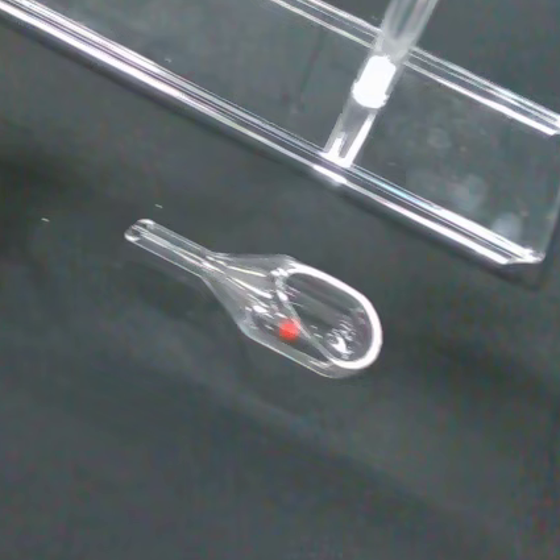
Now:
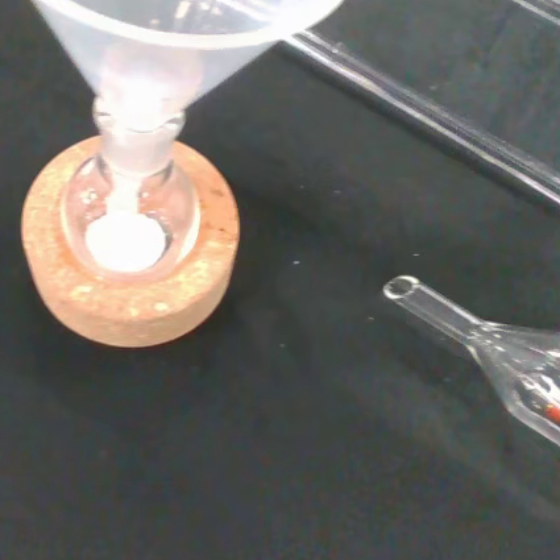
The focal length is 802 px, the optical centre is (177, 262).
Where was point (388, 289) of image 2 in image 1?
[129, 233]
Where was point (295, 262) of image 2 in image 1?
[44, 220]
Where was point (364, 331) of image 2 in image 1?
[111, 276]
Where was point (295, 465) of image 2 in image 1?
[46, 403]
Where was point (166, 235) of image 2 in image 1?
out of view
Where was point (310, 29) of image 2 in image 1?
[53, 11]
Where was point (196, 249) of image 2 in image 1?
out of view
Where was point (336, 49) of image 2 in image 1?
[78, 28]
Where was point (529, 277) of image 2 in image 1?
[260, 218]
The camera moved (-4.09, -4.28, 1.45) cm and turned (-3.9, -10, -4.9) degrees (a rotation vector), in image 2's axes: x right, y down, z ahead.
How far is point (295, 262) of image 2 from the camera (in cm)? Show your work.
Match in image 1: (44, 220)
Lens distortion: small
With the camera's turn undone = (44, 220) rotated by (3.9, 10, 4.9) degrees = (191, 161)
Shift in x = 191 - 295 = -104 px
Pixels from centre = 191 - 177 = 14 px
Depth = (focal length × move right - pixels from centre × move ahead) / shift = (802 × (-4.09) - 14 × 1.45) / (-104) = (-3280.18 - 20.3) / (-104) = -3300.48 / (-104) = 31.7 cm
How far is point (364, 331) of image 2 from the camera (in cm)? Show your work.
Match in image 1: (111, 276)
Lens distortion: small
With the camera's turn undone = (111, 276) rotated by (3.9, 10, 4.9) degrees = (253, 222)
Shift in x = 253 - 364 = -111 px
Pixels from centre = 253 - 177 = 76 px
Depth = (focal length × move right - pixels from centre × move ahead) / shift = (802 × (-4.09) - 76 × 1.45) / (-111) = (-3280.18 - 110.2) / (-111) = -3390.38 / (-111) = 30.5 cm
